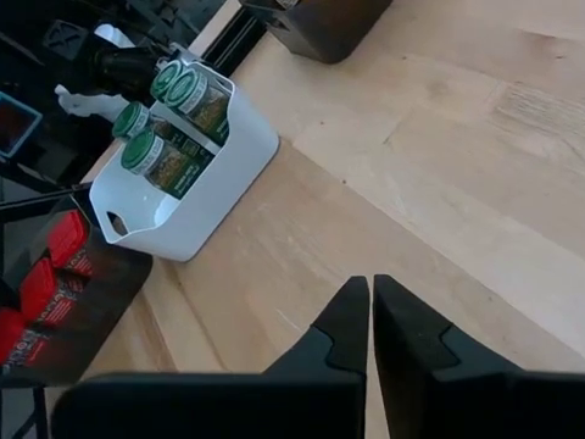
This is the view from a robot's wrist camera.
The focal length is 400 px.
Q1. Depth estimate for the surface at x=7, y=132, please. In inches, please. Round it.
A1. roughly 88 inches

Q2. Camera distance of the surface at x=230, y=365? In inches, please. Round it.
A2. roughly 14 inches

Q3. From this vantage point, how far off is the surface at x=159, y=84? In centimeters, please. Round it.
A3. roughly 40 centimeters

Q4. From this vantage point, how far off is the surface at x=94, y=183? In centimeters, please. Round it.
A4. roughly 47 centimeters

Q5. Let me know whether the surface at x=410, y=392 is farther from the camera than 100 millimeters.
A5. no

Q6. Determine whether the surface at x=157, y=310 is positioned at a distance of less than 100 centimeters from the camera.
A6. yes

